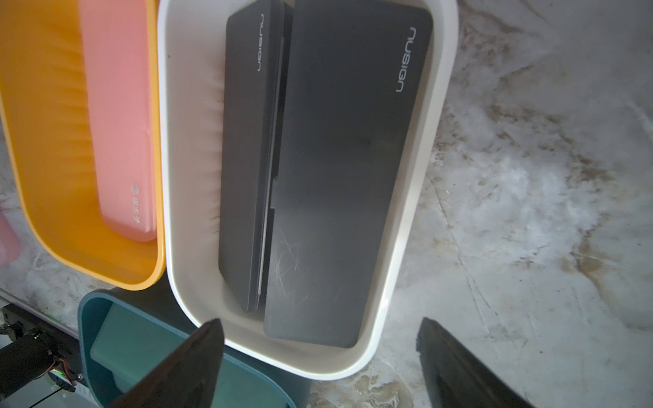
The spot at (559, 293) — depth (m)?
The camera is 0.169 m from the spot at (559, 293).
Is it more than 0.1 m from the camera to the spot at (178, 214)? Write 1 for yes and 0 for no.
1
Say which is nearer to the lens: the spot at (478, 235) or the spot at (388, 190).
The closer one is the spot at (388, 190).
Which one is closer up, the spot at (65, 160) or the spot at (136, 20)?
The nearer one is the spot at (136, 20).
